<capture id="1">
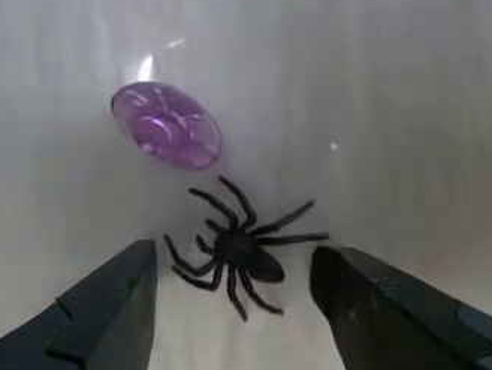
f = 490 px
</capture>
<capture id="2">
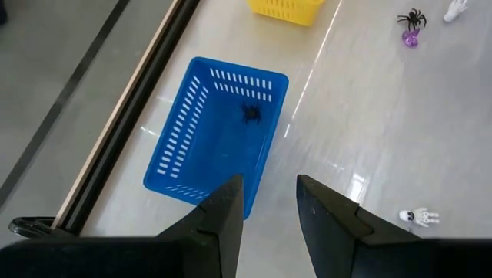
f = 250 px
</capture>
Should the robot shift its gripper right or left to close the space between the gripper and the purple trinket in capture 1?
Left.
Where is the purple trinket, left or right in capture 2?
Right.
